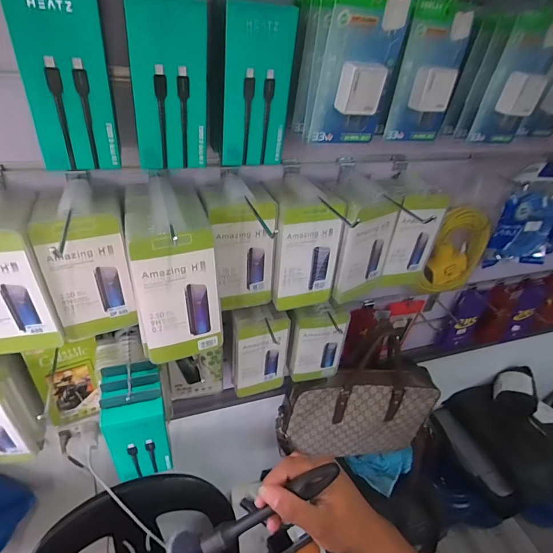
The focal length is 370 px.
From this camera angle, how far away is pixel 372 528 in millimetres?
376

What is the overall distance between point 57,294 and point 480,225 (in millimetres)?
710

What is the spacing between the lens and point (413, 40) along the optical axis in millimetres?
407

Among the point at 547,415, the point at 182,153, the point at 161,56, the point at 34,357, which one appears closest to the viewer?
the point at 161,56

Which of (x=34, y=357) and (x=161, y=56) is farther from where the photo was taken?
(x=34, y=357)

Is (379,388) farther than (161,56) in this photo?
Yes

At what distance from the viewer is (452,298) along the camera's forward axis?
843 millimetres

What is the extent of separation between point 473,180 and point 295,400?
567mm

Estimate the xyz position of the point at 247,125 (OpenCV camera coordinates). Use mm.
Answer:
(-32, -167, 408)

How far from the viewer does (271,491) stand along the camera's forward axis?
0.368m

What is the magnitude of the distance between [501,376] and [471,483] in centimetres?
35.5

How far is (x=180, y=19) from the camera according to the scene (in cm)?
32.8

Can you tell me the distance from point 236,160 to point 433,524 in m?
1.104

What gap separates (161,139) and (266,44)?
0.463 ft

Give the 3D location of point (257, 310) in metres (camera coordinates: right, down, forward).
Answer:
(-0.031, 0.055, 0.593)

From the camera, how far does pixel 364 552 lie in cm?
37.0

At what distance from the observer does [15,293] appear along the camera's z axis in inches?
15.70

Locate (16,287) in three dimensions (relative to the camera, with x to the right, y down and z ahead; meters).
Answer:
(-0.279, 0.012, 0.396)

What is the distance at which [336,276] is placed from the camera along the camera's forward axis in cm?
55.4

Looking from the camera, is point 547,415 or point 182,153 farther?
point 547,415

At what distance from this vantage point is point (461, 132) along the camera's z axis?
1.624 feet

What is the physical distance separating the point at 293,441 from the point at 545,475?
77.8 centimetres

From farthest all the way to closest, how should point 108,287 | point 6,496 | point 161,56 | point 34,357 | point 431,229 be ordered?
point 6,496 → point 431,229 → point 34,357 → point 108,287 → point 161,56
